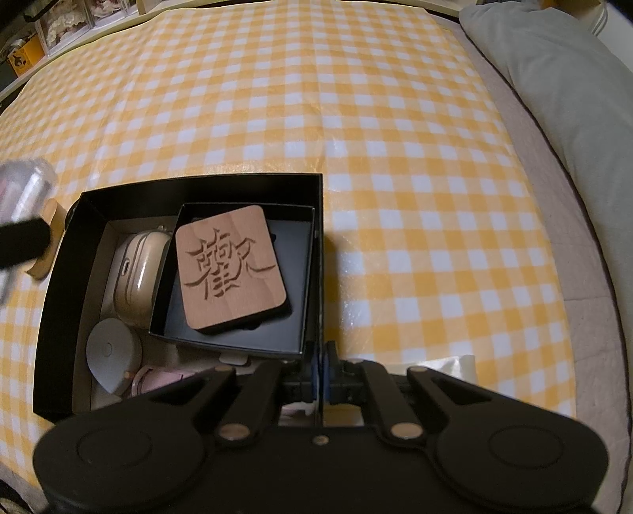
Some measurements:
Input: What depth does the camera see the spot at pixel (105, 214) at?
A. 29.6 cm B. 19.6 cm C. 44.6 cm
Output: B
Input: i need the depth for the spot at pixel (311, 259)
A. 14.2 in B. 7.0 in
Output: B
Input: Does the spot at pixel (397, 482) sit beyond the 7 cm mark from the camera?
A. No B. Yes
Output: A
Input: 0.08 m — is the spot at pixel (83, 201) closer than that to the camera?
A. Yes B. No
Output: B
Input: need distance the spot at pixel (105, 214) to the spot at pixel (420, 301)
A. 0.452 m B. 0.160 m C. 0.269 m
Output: C
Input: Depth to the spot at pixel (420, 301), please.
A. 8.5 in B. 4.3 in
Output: A
